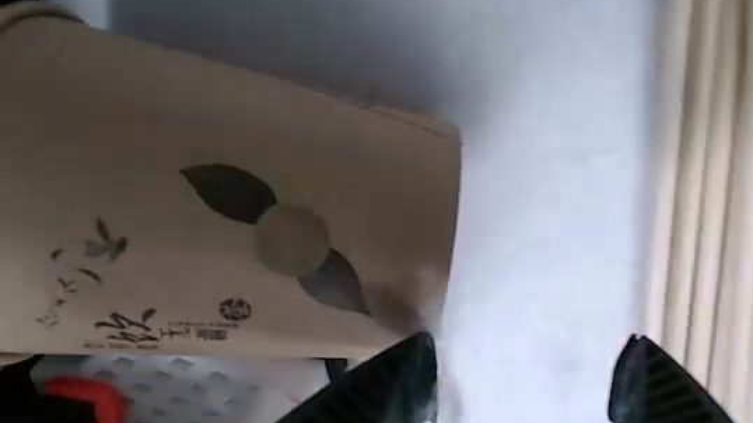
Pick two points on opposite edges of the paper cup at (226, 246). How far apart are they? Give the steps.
True size ≈ 5.7 cm
Endpoints: (225, 354), (230, 65)
Size in pixels = √((230 − 225)² + (354 − 65)²) = 289 px
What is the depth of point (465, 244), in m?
0.170
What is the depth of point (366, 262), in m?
0.126
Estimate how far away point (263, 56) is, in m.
0.152
